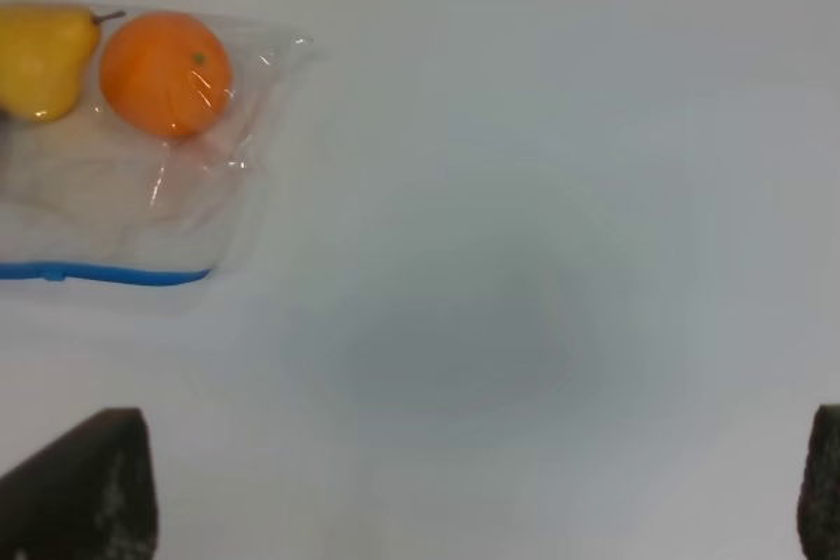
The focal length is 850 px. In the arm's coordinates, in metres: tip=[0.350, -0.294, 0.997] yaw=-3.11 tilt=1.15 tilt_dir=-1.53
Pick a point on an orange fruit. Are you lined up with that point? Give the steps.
Orange fruit: at (165, 74)
Spot straight below the gripper: below the picture
Offset right in the picture: about -0.159 m
Offset up in the picture: about 0.352 m
Picture right, in the arm's axes = (cos(yaw), sin(yaw)) = (cos(-3.11), sin(-3.11)) = (-1.000, -0.032)
Picture up, in the arm's axes = (-sin(yaw), cos(yaw)) = (0.032, -1.000)
Move = offset right * picture right + offset up * picture up = -0.159 * (-1.000, -0.032) + 0.352 * (0.032, -1.000) = (0.170, -0.347) m
Target = tip + move = (0.350, -0.294) + (0.170, -0.347) = (0.520, -0.641) m
Length of the move = sqrt(0.170^2 + (-0.347)^2) = 0.386 m
Lined up (within 0.02 m)? 0.386 >= 0.02, so no
